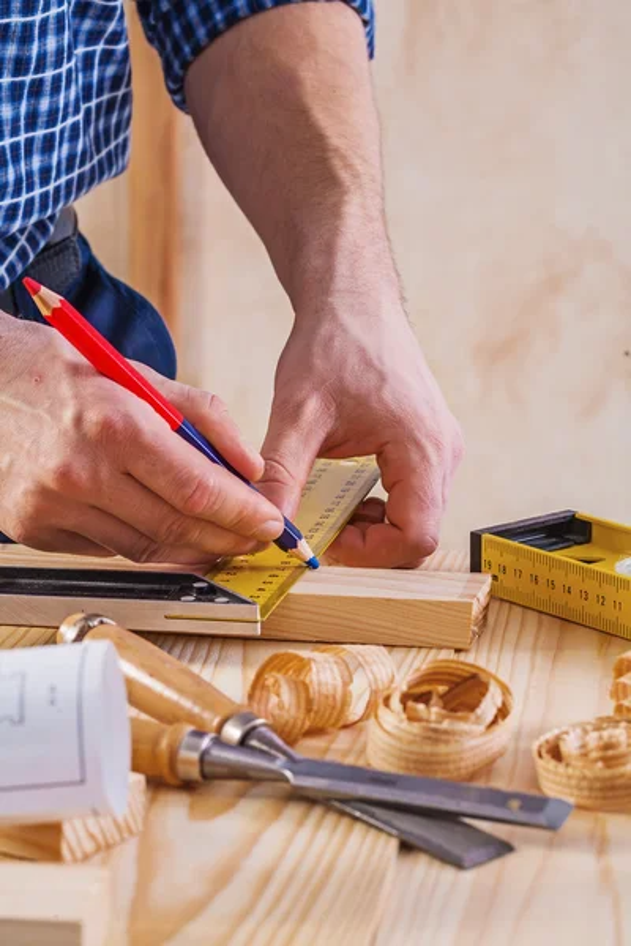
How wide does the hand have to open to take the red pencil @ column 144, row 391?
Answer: 0.007 metres
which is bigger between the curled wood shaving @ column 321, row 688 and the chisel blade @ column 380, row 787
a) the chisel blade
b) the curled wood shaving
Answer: a
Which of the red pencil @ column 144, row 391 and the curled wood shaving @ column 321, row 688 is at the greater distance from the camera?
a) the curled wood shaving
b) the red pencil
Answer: b
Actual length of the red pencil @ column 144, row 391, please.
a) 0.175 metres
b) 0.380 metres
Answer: a
